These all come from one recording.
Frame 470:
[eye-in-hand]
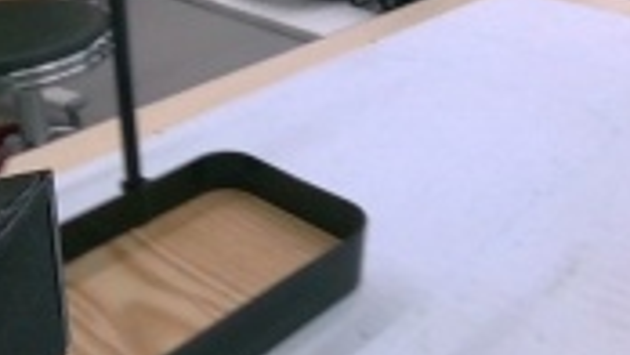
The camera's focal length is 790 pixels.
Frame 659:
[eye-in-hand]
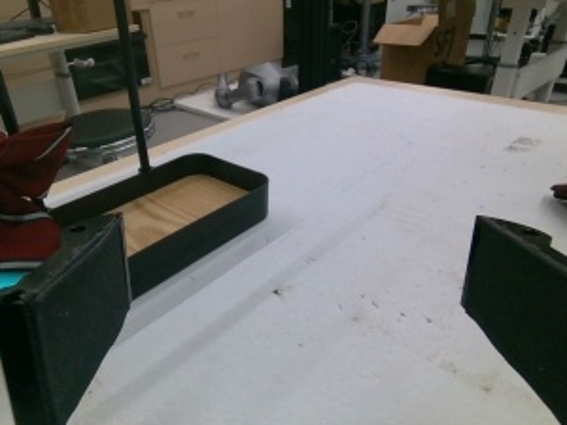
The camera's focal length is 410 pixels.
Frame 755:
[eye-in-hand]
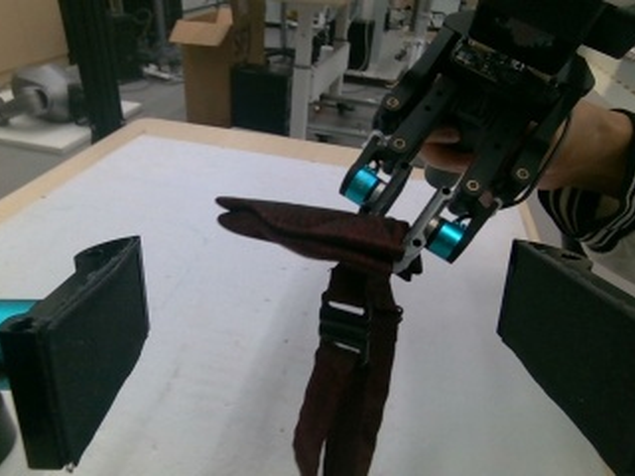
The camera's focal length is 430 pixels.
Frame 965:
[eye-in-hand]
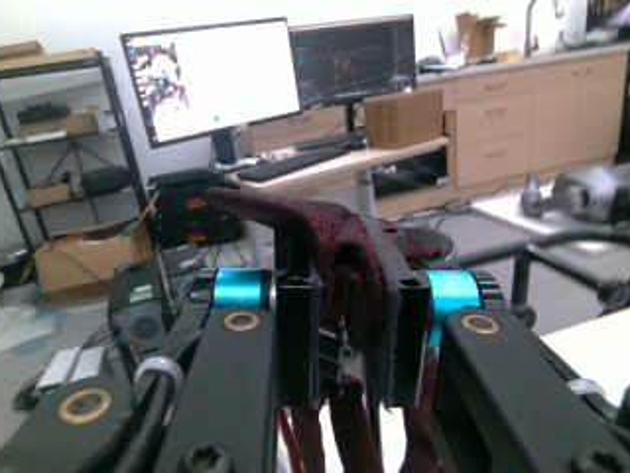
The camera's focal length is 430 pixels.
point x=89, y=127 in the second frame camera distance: 47 in
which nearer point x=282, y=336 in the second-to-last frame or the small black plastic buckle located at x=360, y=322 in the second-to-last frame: The small black plastic buckle located at x=360, y=322 in the second-to-last frame
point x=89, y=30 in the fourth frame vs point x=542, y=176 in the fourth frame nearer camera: Point x=89, y=30 in the fourth frame
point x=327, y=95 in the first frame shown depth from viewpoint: 20 in
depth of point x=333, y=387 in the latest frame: 4 in
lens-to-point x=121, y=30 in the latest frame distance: 97 in
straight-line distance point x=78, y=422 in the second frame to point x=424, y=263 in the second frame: 9 in
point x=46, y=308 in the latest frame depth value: 84 in
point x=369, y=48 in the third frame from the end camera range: 143 in
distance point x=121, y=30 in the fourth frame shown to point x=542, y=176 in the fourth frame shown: 113 in
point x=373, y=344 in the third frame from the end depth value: 9 in
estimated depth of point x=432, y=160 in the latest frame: 111 in
